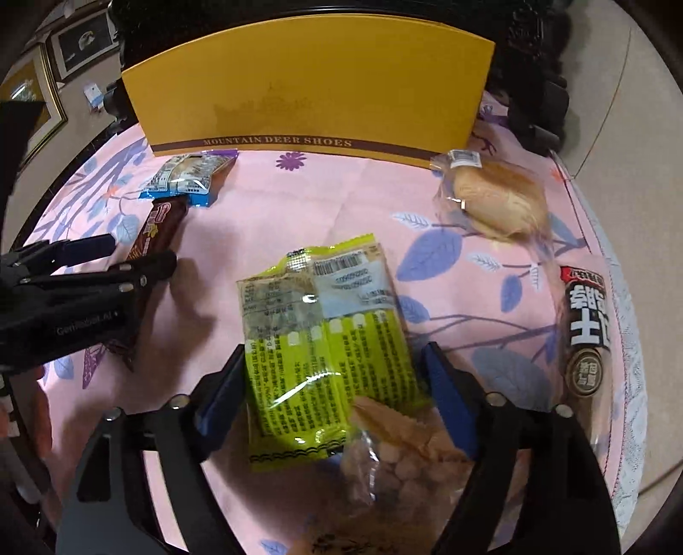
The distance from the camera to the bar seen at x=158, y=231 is 148 millimeters.
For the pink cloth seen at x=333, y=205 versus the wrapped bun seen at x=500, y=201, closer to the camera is the wrapped bun.
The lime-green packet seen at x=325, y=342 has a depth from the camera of 105 millimeters.
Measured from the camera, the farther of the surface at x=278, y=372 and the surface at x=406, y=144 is the surface at x=406, y=144.
